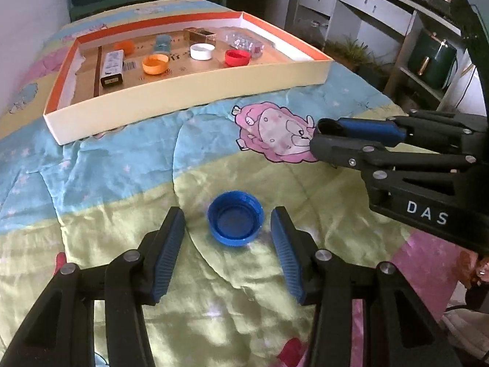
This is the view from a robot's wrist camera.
Which has the larger distance to the camera, the shallow cardboard tray located at (195, 83) or the blue bottle cap located at (235, 222)?

The more distant is the shallow cardboard tray.

will need to grip the blue bottle cap located at (235, 222), how wide is it
(Unit: cm)

Something like 3.0 cm.

Please determine how far apart the cartoon quilt located at (122, 177) and the shallow cardboard tray located at (195, 83) are. (Unit: cm)

Roughly 9.3 cm in a straight line.

